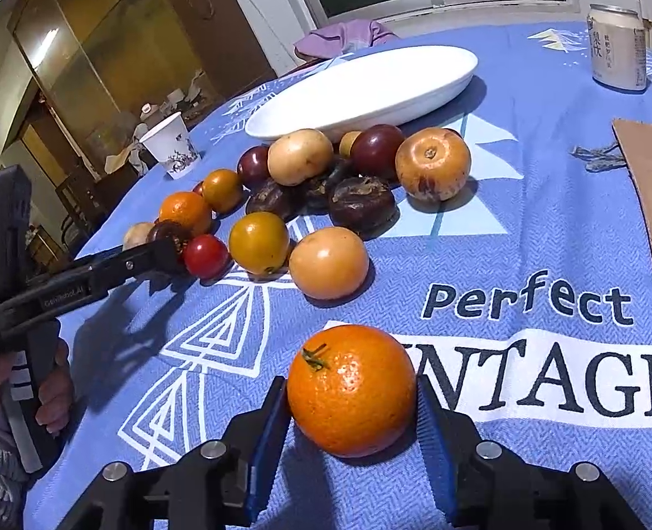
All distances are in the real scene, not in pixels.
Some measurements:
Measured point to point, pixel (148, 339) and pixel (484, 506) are 22.9 centimeters apart.
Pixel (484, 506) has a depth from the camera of 5.4 centimeters.
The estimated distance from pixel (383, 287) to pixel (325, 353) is 6.7 centimeters.
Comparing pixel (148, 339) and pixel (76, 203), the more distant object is pixel (76, 203).
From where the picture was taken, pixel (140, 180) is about 55.0 centimeters away.
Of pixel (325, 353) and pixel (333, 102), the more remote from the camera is pixel (333, 102).
